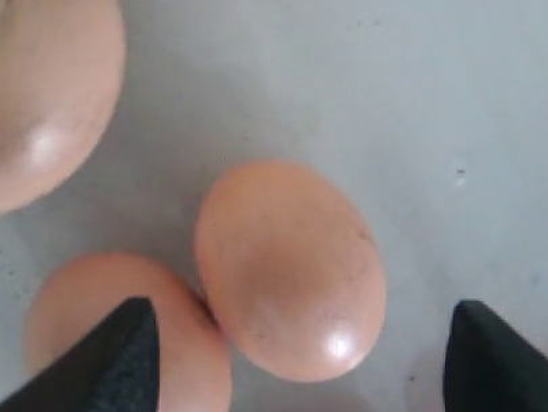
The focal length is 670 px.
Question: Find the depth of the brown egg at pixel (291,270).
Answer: 0.138 metres

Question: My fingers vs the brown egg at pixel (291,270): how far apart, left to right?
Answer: 0.003 metres left

